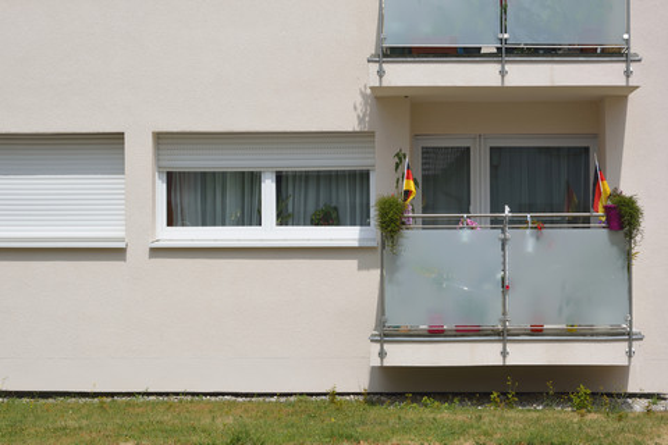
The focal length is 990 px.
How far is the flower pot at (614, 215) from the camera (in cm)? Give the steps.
Edge pixels: (609, 203), (615, 230)
Physical size ≈ 29.4 cm
Size in the image = √((615 - 609)² + (230 - 203)²) = 28 px
Distance from the camera = focal length · physical size / size in the image = 990 · 29.4 / 28 = 1039.5 cm
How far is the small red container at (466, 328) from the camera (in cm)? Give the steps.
Edge pixels: (455, 329), (480, 328)
Physical size ≈ 26.9 cm
Size in the image = √((480 - 455)² + (329 - 328)²) = 25 px
Distance from the camera = focal length · physical size / size in the image = 990 · 26.9 / 25 = 1065.2 cm
